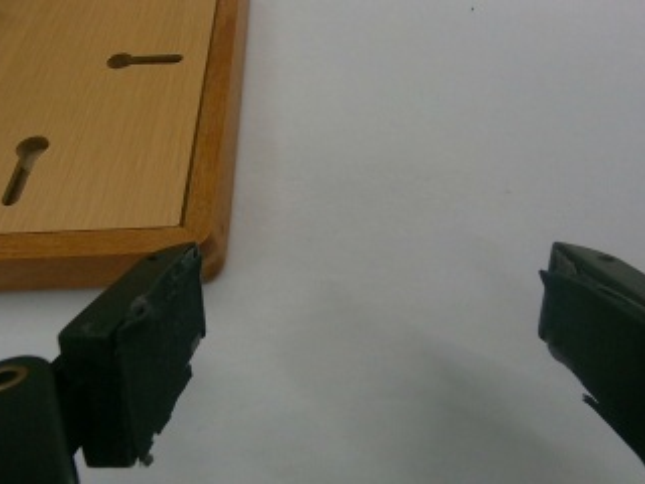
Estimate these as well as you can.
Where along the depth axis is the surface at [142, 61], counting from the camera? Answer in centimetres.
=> 16.5
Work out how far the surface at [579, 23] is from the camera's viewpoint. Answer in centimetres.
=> 21.4
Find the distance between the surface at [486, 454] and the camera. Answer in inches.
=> 4.3
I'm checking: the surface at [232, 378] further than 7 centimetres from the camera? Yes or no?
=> Yes.
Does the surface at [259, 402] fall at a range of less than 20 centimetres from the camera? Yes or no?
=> Yes.
